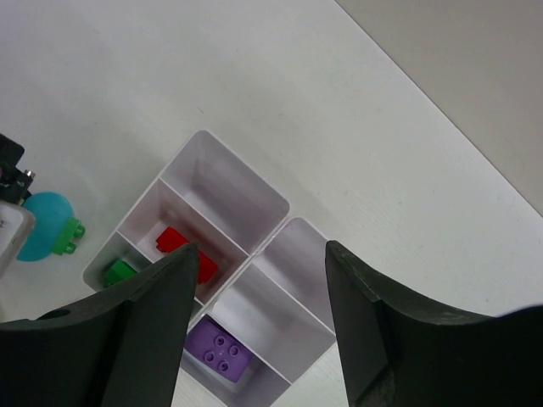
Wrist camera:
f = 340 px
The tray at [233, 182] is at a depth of 30 centimeters.
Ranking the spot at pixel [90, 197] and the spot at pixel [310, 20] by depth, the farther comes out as the spot at pixel [310, 20].
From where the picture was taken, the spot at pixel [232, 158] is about 26 centimeters away.
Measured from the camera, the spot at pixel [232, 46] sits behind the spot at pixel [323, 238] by 17 centimeters.
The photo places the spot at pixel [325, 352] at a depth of 26 centimeters.
